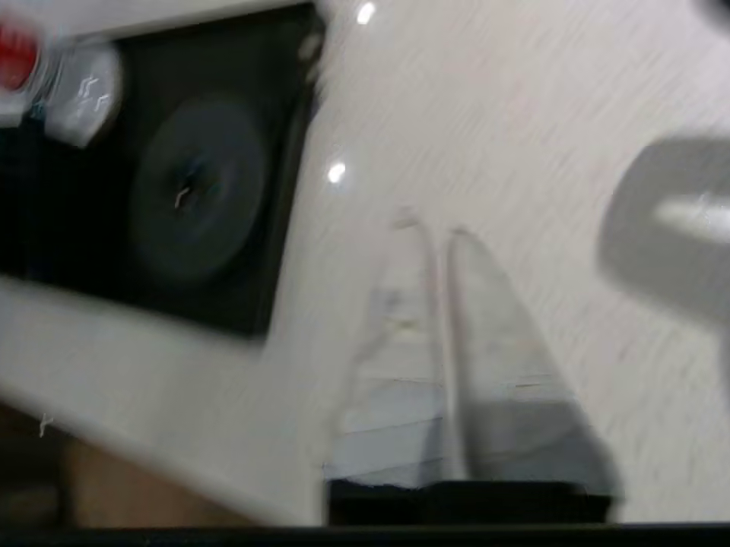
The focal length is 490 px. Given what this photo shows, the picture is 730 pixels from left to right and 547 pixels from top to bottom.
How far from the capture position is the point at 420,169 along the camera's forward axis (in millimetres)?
295

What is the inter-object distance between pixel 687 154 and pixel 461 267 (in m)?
0.12

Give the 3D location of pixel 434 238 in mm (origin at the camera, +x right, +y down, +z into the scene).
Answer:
(40, -19, 282)

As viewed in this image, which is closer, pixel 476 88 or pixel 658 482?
pixel 658 482

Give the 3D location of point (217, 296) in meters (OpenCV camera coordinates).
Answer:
(-0.104, 0.017, 0.357)

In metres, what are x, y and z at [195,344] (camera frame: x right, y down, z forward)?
(-0.123, 0.052, 0.367)

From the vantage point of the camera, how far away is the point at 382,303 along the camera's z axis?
0.29 meters

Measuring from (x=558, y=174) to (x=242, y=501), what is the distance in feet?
0.92

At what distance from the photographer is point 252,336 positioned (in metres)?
0.34

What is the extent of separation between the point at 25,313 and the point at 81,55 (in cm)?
24.7

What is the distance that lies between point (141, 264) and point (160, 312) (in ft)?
0.15

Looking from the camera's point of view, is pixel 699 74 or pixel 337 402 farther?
pixel 337 402

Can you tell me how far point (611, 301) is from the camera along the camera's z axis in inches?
8.89

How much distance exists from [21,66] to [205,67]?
14.5 centimetres

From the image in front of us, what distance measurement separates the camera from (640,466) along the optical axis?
20.8 cm

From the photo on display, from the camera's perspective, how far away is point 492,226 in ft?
0.87

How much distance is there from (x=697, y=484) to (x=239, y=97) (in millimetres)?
372

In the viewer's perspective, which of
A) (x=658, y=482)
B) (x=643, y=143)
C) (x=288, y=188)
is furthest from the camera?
(x=288, y=188)

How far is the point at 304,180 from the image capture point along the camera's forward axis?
0.34 m

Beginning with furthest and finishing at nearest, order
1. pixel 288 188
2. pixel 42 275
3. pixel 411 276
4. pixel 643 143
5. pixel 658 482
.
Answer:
pixel 42 275 > pixel 288 188 > pixel 411 276 > pixel 643 143 > pixel 658 482

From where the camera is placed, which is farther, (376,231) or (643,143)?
(376,231)

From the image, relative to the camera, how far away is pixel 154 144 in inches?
15.46

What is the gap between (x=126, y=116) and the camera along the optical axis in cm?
44.9
